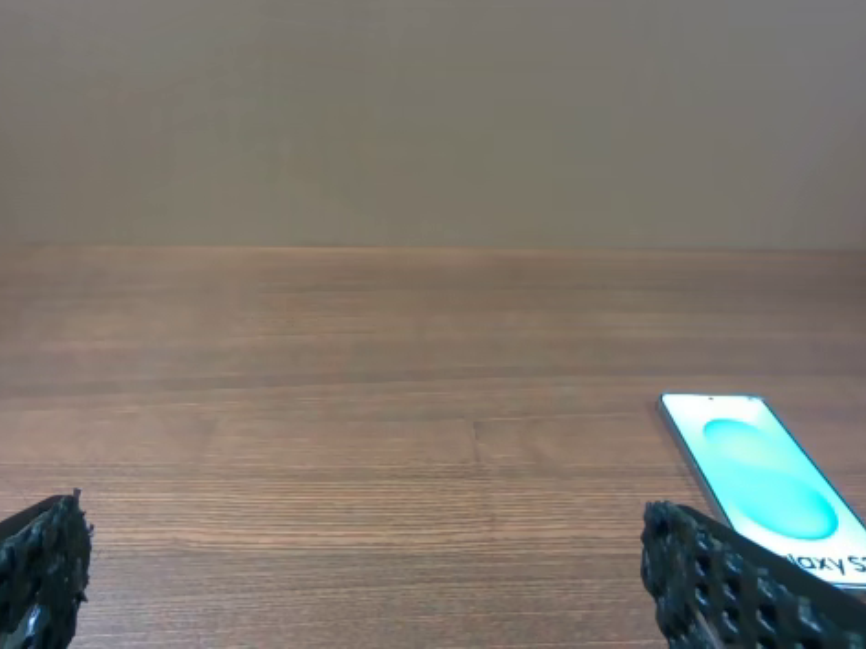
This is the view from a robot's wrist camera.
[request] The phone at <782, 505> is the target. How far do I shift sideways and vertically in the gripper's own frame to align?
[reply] 22.0 centimetres right / 15.8 centimetres down
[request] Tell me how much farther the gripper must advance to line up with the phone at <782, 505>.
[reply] about 17.2 centimetres
